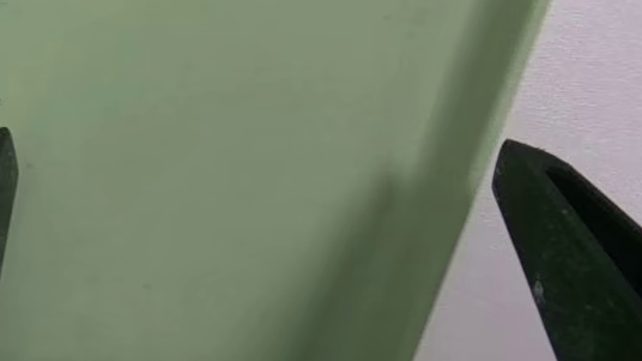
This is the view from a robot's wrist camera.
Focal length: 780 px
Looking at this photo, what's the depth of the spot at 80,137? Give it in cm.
Close to 13.5 cm.

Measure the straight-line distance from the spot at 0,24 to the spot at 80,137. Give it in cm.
~2.4 cm

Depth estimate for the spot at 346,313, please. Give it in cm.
I'd say 15.1 cm.

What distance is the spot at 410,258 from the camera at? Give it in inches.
The spot at 410,258 sits about 5.9 in away.

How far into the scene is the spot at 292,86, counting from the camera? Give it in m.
It's about 0.144 m away.

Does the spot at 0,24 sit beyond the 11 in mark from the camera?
no

